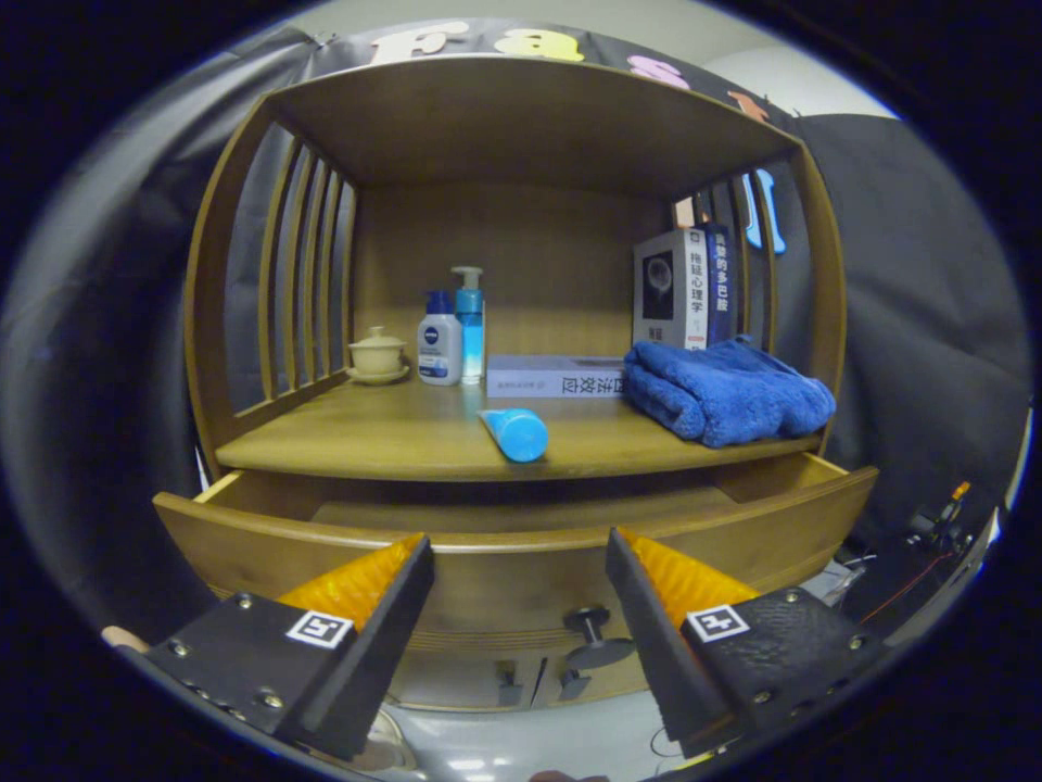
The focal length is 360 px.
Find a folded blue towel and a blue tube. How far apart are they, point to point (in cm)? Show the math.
Folded blue towel: pixel (726, 391), depth ≈ 23.7 cm
Blue tube: pixel (515, 432), depth ≈ 21.0 cm
Offset across the image ≈ 16.1 cm
Depth offset = 23.7 - 21.0 = 2.7 cm
Distance = √(offset across the image² + depth offset²) = √(16.1² + 2.7²) = 16.3 cm
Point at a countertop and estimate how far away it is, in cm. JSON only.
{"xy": [405, 440], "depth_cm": 25.4}
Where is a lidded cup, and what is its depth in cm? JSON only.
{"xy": [378, 353], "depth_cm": 43.4}
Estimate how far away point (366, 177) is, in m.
0.396
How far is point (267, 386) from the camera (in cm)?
28.5
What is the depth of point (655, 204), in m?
0.499
